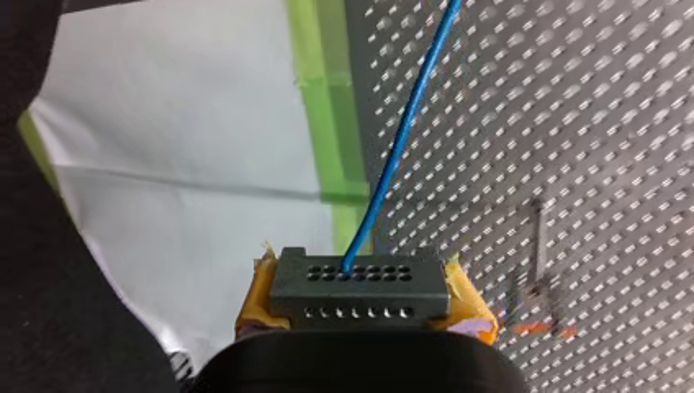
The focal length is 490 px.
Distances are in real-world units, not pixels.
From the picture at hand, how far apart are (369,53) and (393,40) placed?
0.077 ft

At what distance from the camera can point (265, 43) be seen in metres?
0.439

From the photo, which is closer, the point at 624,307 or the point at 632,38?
the point at 632,38

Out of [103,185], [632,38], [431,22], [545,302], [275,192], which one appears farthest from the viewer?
[103,185]

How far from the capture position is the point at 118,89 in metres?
0.528

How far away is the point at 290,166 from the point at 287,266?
0.370 meters

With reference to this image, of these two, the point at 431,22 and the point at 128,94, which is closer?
the point at 431,22

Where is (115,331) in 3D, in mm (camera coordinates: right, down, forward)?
(-321, 166, 680)

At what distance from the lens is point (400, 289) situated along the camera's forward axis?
11.5 centimetres

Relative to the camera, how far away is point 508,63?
0.374 metres

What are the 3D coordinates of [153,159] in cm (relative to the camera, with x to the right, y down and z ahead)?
(-22.1, -5.7, 55.6)

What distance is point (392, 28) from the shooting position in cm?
39.4

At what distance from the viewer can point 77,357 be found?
0.627 m

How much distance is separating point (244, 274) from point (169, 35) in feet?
0.898

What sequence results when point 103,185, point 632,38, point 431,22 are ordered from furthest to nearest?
point 103,185 > point 431,22 > point 632,38

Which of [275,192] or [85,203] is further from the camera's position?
[85,203]

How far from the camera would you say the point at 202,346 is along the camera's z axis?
2.302 feet

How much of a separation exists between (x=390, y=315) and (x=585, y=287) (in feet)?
1.226

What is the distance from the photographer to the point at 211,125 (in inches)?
19.80

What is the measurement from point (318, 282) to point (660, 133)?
1.123 feet

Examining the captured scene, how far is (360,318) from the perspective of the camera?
0.115 metres

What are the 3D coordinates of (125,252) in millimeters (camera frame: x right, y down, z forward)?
(-294, 56, 649)

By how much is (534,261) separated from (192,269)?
1.405 feet
